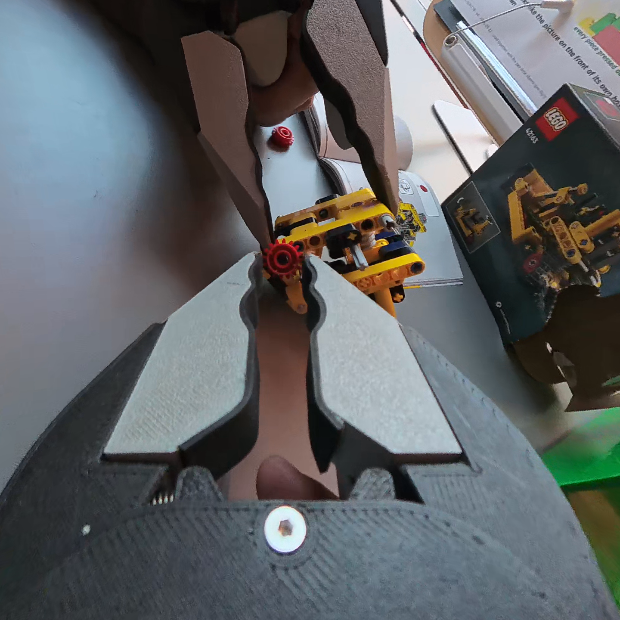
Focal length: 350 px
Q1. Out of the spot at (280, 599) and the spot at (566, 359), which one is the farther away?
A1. The spot at (566, 359) is the more distant one.

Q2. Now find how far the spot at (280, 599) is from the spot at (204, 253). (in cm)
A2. Best guess: 16.5 cm.

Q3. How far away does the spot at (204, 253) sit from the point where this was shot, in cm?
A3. Maybe 18.5 cm.

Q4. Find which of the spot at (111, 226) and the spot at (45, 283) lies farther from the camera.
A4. The spot at (111, 226) lies farther out.

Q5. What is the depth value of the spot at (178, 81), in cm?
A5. Roughly 14.3 cm.

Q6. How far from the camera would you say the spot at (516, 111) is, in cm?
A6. It's roughly 31.4 cm from the lens.

